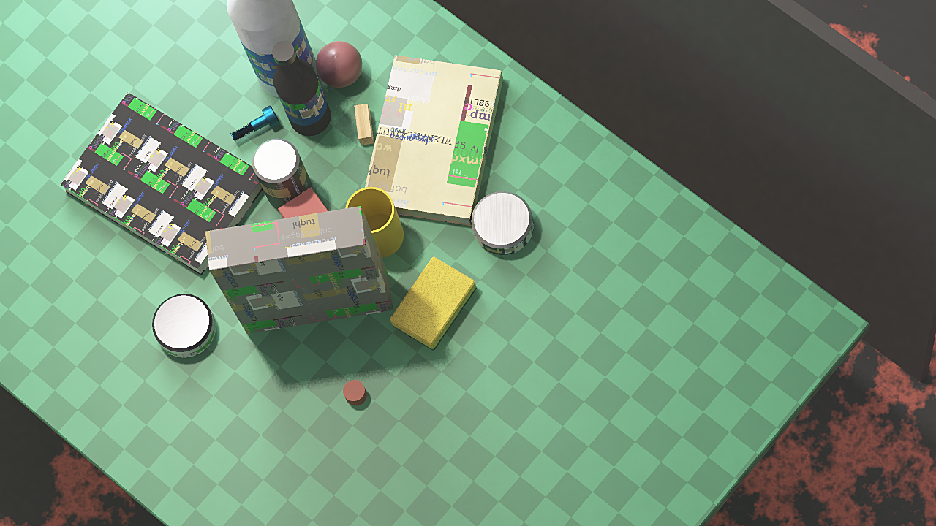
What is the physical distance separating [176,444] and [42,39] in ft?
2.17

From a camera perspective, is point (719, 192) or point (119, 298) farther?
point (719, 192)

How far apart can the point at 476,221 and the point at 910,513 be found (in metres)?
0.96

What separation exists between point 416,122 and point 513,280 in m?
0.27

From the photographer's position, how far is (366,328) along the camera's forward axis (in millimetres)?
3719

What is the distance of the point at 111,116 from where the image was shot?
3834 mm

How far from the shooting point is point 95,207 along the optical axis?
380.7 centimetres

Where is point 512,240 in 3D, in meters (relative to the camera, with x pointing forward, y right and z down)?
(3.702, 0.062, -0.031)

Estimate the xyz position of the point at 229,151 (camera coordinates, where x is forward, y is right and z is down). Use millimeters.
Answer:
(3829, -340, -159)

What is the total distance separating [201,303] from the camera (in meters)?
3.72

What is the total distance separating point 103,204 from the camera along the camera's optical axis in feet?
12.43

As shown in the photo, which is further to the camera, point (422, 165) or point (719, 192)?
point (719, 192)

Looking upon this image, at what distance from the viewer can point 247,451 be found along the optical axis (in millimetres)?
3677

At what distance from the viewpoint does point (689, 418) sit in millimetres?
3627

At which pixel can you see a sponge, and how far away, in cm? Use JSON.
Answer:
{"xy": [433, 303], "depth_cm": 369.0}

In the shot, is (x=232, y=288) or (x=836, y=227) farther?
(x=836, y=227)

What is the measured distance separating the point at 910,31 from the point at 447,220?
1113 millimetres

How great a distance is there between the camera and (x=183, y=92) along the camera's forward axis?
3868mm
